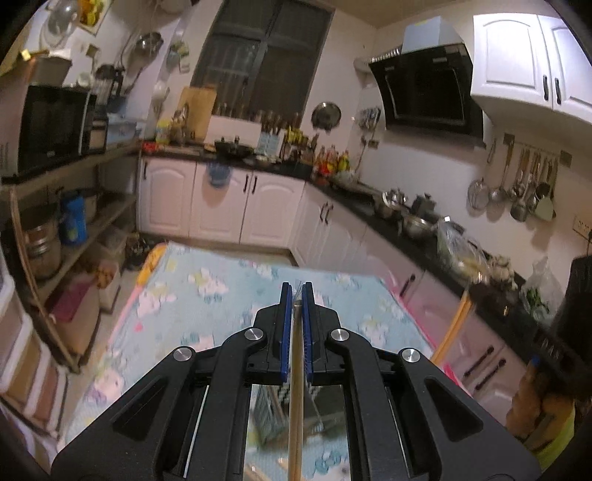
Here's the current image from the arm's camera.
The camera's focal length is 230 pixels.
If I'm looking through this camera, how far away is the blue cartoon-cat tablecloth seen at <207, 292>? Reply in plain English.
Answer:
0.5 m, roughly.
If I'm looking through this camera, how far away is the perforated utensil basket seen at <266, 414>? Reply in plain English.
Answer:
0.2 m, roughly.
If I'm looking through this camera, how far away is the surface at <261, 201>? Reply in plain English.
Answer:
1.7 m, roughly.
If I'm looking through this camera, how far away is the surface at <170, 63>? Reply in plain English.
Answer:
1.3 m, roughly.
